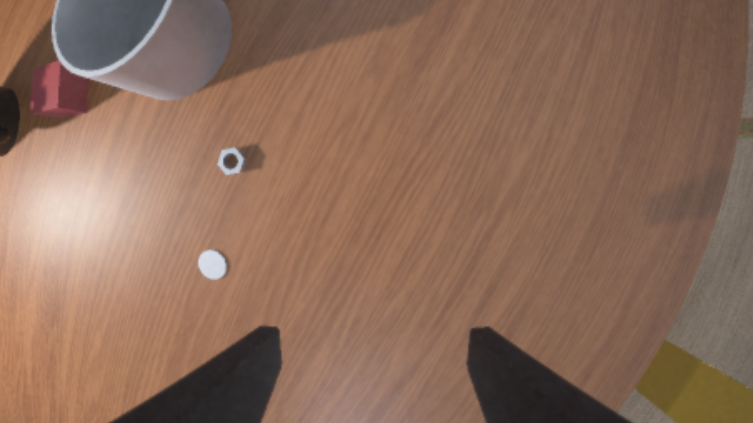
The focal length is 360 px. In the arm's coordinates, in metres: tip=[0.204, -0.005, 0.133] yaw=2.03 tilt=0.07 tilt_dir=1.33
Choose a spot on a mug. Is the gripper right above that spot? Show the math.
Mug: pixel (130, 4)
Where the gripper would land: (364, 256)
Offset right in the image: about -0.168 m
Offset up in the image: about 0.172 m
Image right, in the arm's axes = (cos(yaw), sin(yaw)) = (cos(2.03), sin(2.03)) = (-0.443, 0.896)
Image up, in the arm's axes = (-sin(yaw), cos(yaw)) = (-0.896, -0.443)
Move = offset right * image right + offset up * image up = -0.168 * (-0.443, 0.896) + 0.172 * (-0.896, -0.443) = (-0.080, -0.227) m
Goal = tip + move = (0.204, -0.005) + (-0.080, -0.227) = (0.124, -0.232) m
Length of the move = sqrt((-0.080)^2 + (-0.227)^2) = 0.241 m
Lined up (within 0.02 m)? 0.241 >= 0.02, so no
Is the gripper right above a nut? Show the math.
Nut: pixel (225, 160)
Where the gripper would land: (364, 256)
Offset right in the image: about -0.090 m
Offset up in the image: about 0.061 m
Image right, in the arm's axes = (cos(yaw), sin(yaw)) = (cos(2.03), sin(2.03)) = (-0.443, 0.896)
Image up, in the arm's axes = (-sin(yaw), cos(yaw)) = (-0.896, -0.443)
Move = offset right * image right + offset up * image up = -0.090 * (-0.443, 0.896) + 0.061 * (-0.896, -0.443) = (-0.015, -0.108) m
Goal = tip + move = (0.204, -0.005) + (-0.015, -0.108) = (0.189, -0.113) m
Length of the move = sqrt((-0.015)^2 + (-0.108)^2) = 0.109 m
Lined up (within 0.02 m)? 0.109 >= 0.02, so no
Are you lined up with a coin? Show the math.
Coin: pixel (212, 263)
Where the gripper would land: (364, 256)
Offset right in the image: about -0.104 m
Offset up in the image: about -0.009 m
Image right, in the arm's axes = (cos(yaw), sin(yaw)) = (cos(2.03), sin(2.03)) = (-0.443, 0.896)
Image up, in the arm's axes = (-sin(yaw), cos(yaw)) = (-0.896, -0.443)
Move = offset right * image right + offset up * image up = -0.104 * (-0.443, 0.896) + (-0.009) * (-0.896, -0.443) = (0.054, -0.089) m
Goal = tip + move = (0.204, -0.005) + (0.054, -0.089) = (0.258, -0.094) m
Length of the move = sqrt(0.054^2 + (-0.089)^2) = 0.104 m
Lined up (within 0.02 m)? 0.104 >= 0.02, so no
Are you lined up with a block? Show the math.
Block: pixel (57, 92)
Where the gripper would land: (364, 256)
Offset right in the image: about -0.219 m
Offset up in the image: about 0.109 m
Image right, in the arm's axes = (cos(yaw), sin(yaw)) = (cos(2.03), sin(2.03)) = (-0.443, 0.896)
Image up, in the arm's axes = (-sin(yaw), cos(yaw)) = (-0.896, -0.443)
Move = offset right * image right + offset up * image up = -0.219 * (-0.443, 0.896) + 0.109 * (-0.896, -0.443) = (-0.001, -0.245) m
Goal = tip + move = (0.204, -0.005) + (-0.001, -0.245) = (0.203, -0.250) m
Length of the move = sqrt((-0.001)^2 + (-0.245)^2) = 0.245 m
Lined up (within 0.02 m)? 0.245 >= 0.02, so no
